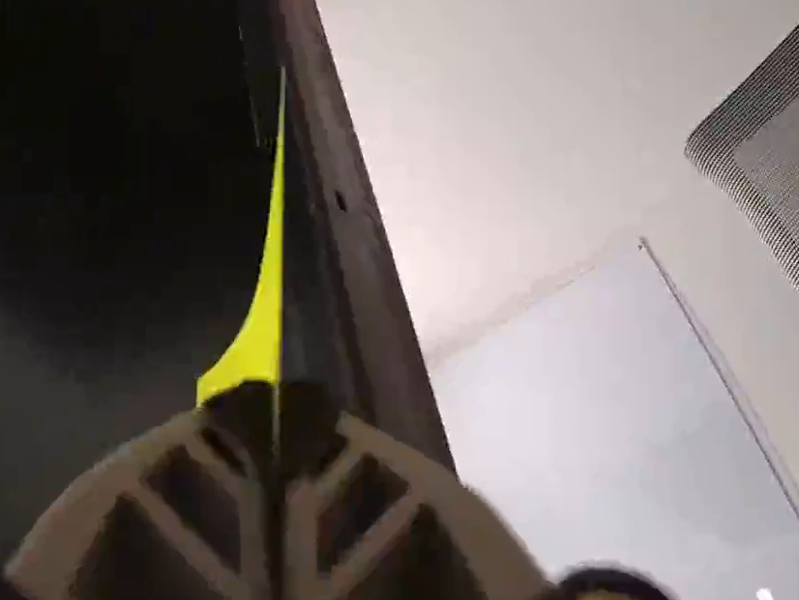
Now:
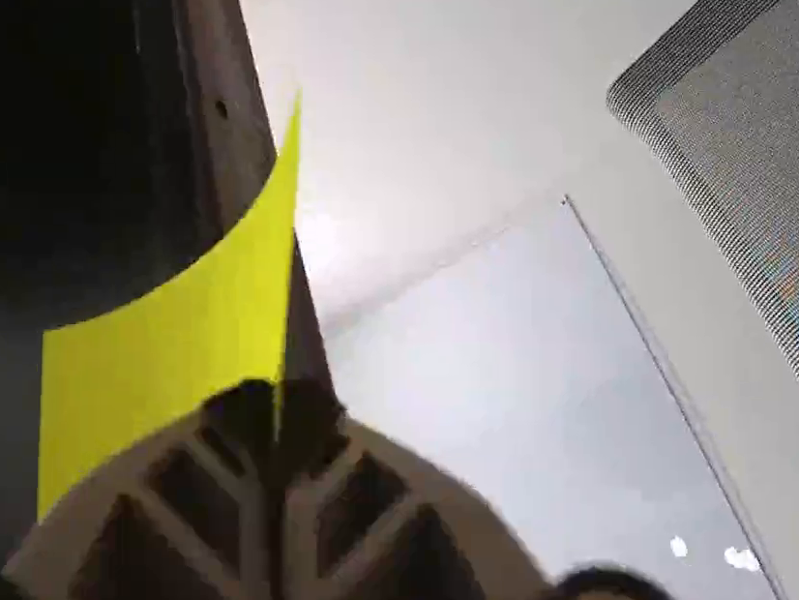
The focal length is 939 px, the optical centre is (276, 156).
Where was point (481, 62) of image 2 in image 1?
[552, 107]
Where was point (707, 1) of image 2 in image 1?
[783, 51]
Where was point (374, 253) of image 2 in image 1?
[450, 299]
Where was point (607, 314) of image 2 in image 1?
[688, 360]
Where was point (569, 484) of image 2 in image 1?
[651, 531]
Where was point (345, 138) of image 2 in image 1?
[416, 186]
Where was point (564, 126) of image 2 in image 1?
[640, 173]
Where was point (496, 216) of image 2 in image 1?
[571, 261]
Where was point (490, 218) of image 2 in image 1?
[565, 263]
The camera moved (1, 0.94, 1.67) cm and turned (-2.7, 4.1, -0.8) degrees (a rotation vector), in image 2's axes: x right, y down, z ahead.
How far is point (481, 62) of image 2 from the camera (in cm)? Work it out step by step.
Same point in image 1: (552, 107)
Lens distortion: small
Corrected for the turn = (552, 107) rotated by (2.7, -4.1, 0.8) degrees = (482, 67)
Parallax in y = 67 - 62 = 5 px, too small to triangulate
Estimated depth ≈ 222.8 cm
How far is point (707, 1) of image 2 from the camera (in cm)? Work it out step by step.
Same point in image 1: (783, 51)
Lens distortion: too large to triangulate
Estimated depth ≈ 82.4 cm
